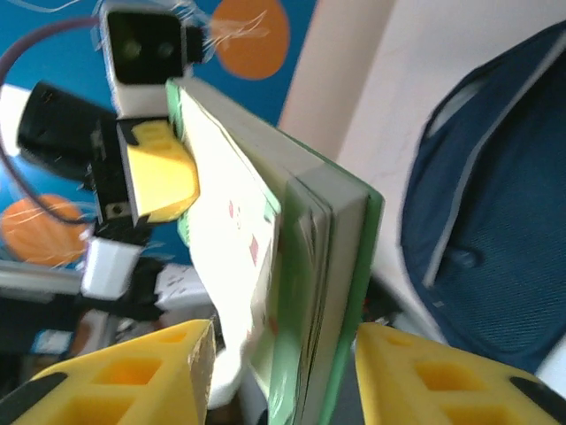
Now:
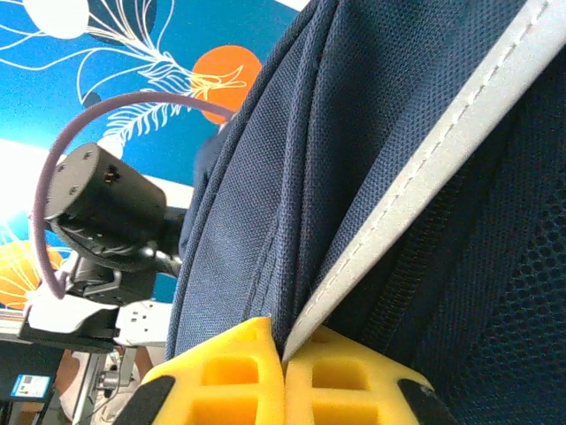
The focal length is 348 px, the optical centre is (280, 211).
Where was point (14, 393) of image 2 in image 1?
[33, 350]
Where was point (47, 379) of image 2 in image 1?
[66, 337]
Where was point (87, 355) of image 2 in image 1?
[102, 318]
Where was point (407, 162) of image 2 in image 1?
out of view
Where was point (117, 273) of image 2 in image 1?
hidden
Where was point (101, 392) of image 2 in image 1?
hidden
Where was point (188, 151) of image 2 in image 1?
hidden
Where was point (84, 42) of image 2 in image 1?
out of view
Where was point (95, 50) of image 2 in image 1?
out of view
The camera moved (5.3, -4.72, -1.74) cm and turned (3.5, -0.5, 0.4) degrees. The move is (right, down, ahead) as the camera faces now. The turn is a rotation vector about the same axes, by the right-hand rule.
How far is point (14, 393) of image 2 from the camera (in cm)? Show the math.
Same point in image 1: (33, 350)
Lens distortion: small
Without the rotation = (33, 350) rotated by (-3.5, 0.5, -0.4) degrees = (32, 376)
Parallax in x = 32 − 14 = 18 px
Pixels from centre = 32 − 280 = -248 px
Depth = (focal length × move right − pixels from centre × move ahead) ÷ parallax = (348 × 5.3 − (-248) × (-1.74)) ÷ 18 = (1844.4 − 431.52) ÷ 18 = 1412.88 ÷ 18 = 78.5 cm
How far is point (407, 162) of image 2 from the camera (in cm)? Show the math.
Same point in image 1: out of view, so can't triangulate
Depth by eye ≈ 6.8 cm
